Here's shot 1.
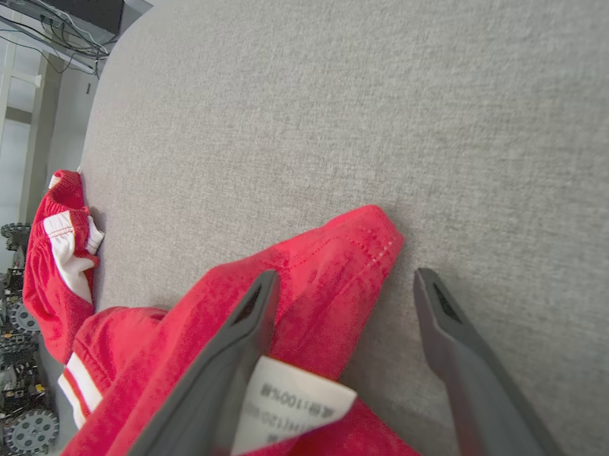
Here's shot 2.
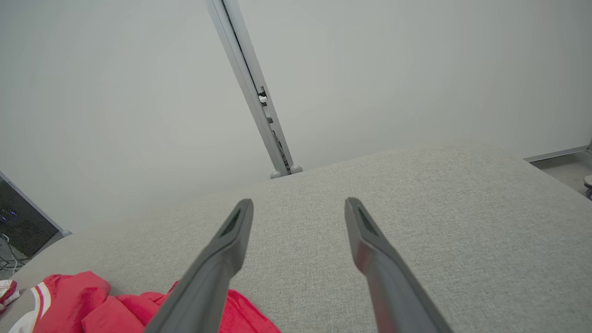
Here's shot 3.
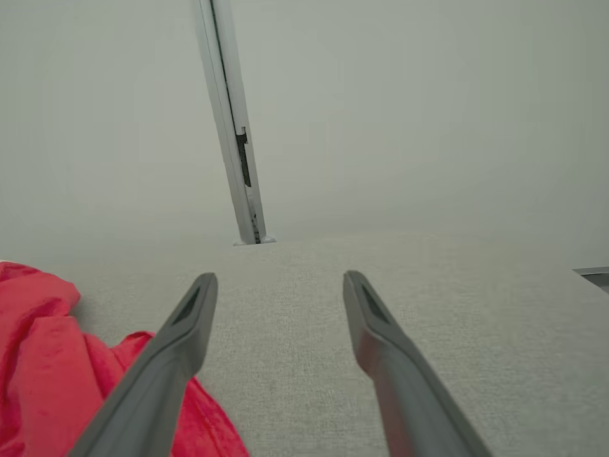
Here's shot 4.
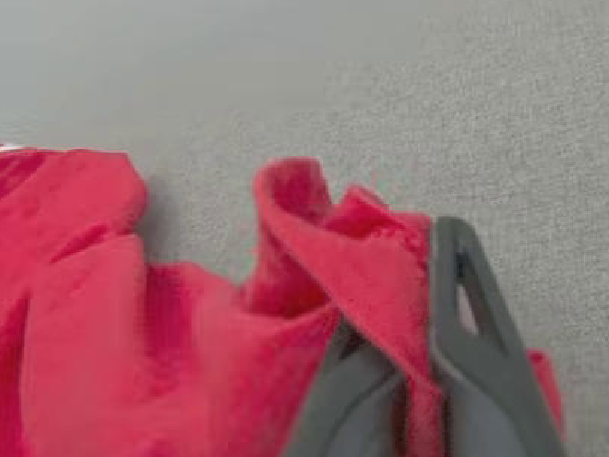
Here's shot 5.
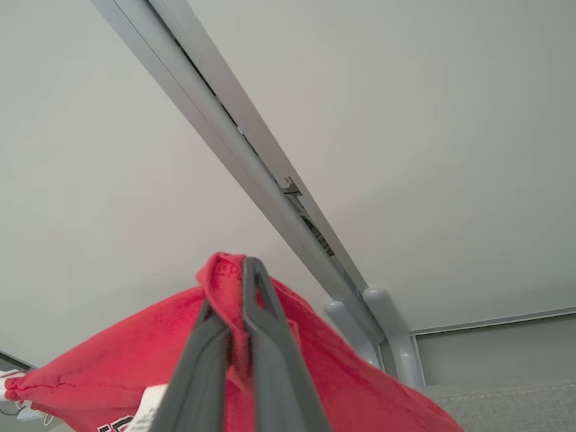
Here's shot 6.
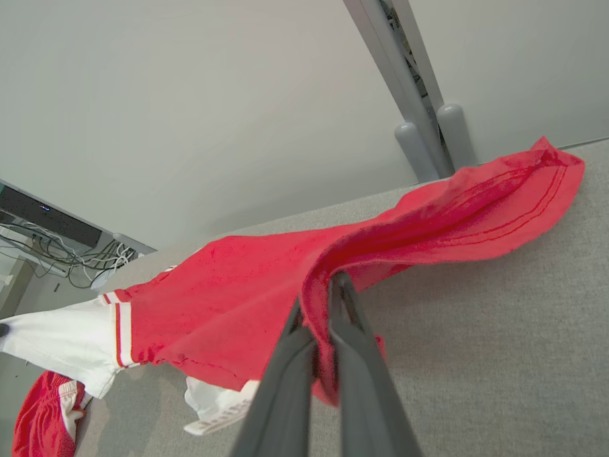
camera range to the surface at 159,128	645 mm
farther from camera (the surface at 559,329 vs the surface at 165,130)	the surface at 165,130
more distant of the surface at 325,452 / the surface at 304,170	the surface at 304,170
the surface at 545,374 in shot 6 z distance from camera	183 mm
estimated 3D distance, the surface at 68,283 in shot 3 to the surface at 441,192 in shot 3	734 mm
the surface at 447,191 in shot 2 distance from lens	295 mm
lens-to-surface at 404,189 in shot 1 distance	108 mm
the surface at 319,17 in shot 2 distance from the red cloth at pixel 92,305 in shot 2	682 mm
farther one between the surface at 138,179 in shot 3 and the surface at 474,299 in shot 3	the surface at 138,179 in shot 3
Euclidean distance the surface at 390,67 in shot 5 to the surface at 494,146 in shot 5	128 mm
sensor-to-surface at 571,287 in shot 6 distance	201 mm
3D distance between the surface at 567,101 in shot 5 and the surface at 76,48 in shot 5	426 mm
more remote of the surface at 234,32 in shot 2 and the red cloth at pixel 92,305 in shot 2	the surface at 234,32 in shot 2
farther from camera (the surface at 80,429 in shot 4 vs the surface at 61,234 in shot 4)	the surface at 61,234 in shot 4
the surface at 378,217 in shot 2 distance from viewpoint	286 mm
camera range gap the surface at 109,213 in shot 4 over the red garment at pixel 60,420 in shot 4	108 mm
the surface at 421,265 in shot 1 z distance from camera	100 mm
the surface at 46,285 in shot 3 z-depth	289 mm
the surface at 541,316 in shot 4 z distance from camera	220 mm
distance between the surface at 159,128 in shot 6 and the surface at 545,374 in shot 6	677 mm
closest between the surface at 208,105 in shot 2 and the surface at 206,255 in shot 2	the surface at 206,255 in shot 2
